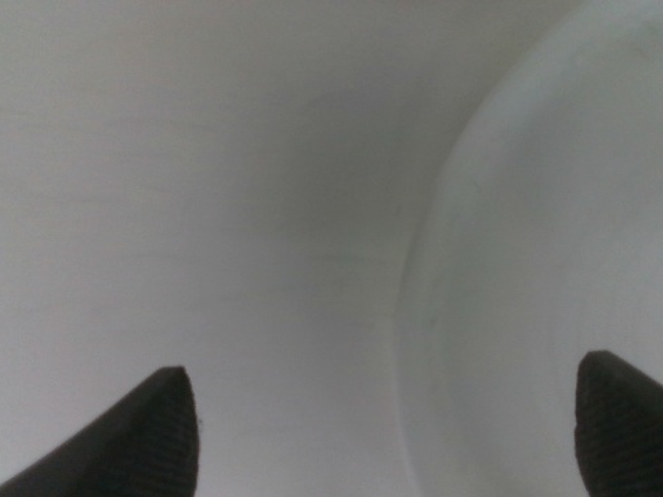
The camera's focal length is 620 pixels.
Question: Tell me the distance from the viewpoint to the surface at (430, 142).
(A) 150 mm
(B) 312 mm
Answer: (A) 150 mm

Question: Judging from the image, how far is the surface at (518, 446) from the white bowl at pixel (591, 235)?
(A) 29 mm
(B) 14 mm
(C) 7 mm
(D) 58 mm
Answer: (D) 58 mm

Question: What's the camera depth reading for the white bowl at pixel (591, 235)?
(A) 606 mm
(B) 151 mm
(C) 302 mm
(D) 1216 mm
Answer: (B) 151 mm

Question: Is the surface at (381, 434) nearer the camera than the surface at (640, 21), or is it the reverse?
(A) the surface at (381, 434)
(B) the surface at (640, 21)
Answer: (B) the surface at (640, 21)

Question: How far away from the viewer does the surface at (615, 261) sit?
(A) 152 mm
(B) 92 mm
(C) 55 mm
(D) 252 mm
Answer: (A) 152 mm

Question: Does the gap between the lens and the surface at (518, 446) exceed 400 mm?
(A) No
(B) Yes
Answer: (A) No

